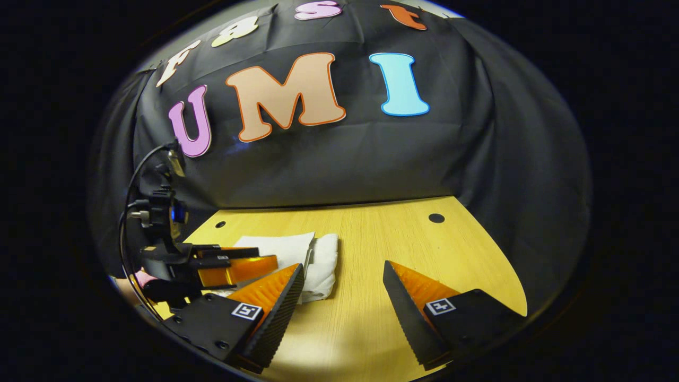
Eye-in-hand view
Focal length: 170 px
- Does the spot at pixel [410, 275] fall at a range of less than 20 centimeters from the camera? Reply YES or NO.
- YES
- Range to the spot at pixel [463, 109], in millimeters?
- 376 millimeters
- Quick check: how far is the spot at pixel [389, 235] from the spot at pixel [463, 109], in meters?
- 0.523 meters
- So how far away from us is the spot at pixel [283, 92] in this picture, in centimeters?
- 38.3 centimeters
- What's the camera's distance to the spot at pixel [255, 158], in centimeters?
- 48.2 centimeters
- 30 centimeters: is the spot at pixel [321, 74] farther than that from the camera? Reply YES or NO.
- YES
